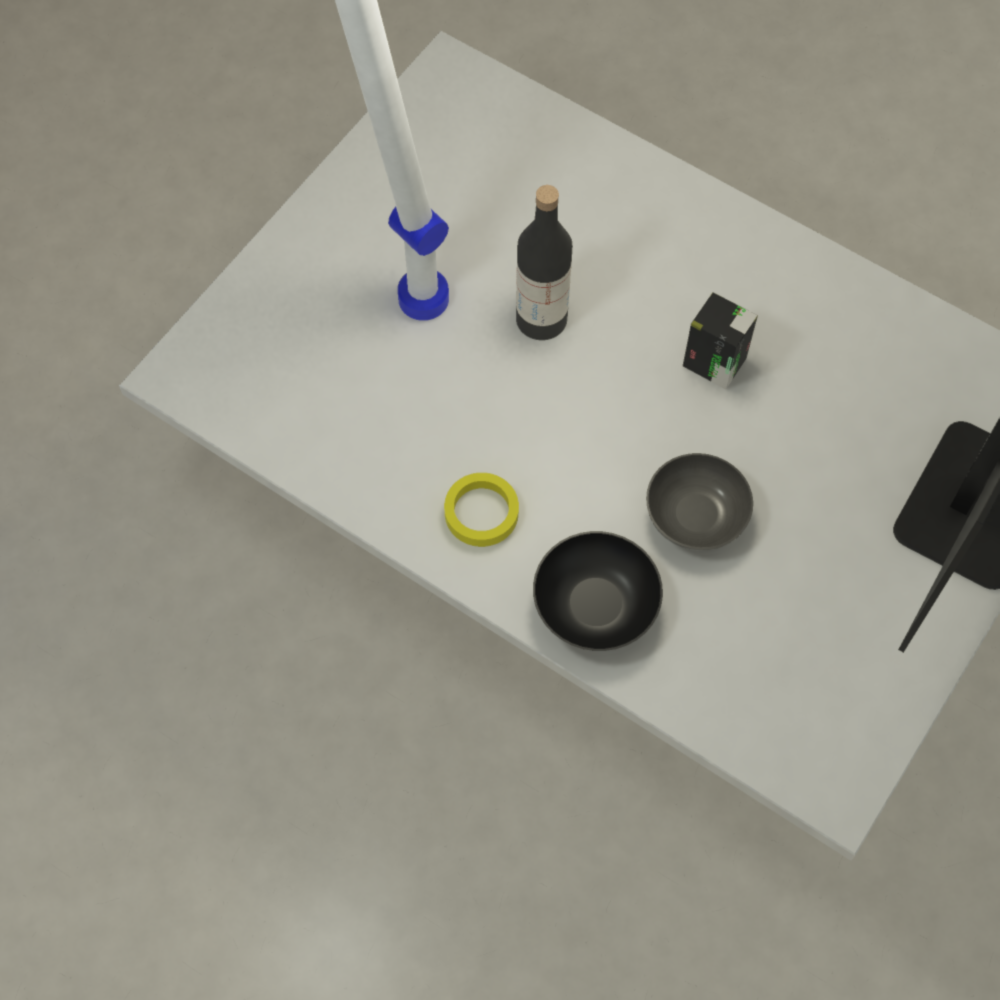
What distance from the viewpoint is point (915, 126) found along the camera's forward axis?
3390mm

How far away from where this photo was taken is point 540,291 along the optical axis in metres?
2.294

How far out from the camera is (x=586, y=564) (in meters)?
2.243

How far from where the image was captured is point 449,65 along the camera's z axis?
8.643 feet

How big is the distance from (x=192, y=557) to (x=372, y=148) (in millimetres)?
839

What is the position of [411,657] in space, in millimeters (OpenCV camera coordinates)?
(-154, 274, 2878)

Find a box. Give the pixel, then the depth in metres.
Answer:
[719, 340], 2.279 metres

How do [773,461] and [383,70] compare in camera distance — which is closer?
[383,70]

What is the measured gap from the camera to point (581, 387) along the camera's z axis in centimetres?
237.5

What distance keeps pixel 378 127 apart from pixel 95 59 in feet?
5.491

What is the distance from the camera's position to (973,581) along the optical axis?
223.9 cm

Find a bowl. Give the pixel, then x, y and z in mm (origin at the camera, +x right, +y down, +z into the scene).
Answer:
[597,591], at (132, 123, 2231)

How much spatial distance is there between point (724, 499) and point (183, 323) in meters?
0.827

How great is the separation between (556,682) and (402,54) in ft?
4.673

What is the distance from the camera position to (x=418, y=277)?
2.347 metres

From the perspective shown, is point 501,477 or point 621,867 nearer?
point 501,477

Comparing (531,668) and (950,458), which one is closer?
(950,458)

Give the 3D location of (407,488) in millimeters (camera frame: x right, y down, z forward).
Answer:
(-129, -16, 2303)

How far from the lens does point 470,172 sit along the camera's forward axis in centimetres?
254.2
